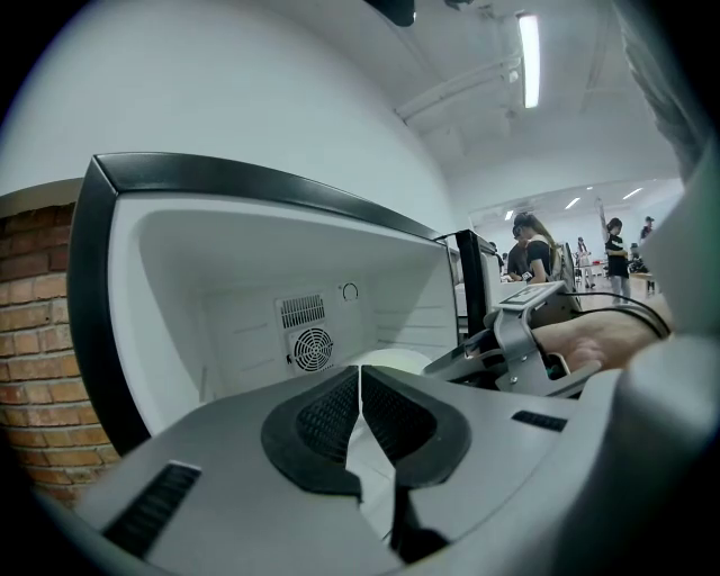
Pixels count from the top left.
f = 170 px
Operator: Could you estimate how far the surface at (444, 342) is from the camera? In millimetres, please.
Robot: around 301 mm
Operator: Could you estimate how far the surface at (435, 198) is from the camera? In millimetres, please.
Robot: around 1575 mm
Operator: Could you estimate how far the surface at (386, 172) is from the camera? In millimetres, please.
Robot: around 822 mm
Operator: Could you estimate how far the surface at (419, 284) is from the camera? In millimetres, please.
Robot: around 322 mm
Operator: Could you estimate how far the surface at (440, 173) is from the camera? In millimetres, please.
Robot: around 2132 mm
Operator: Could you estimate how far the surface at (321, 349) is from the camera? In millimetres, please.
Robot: around 305 mm
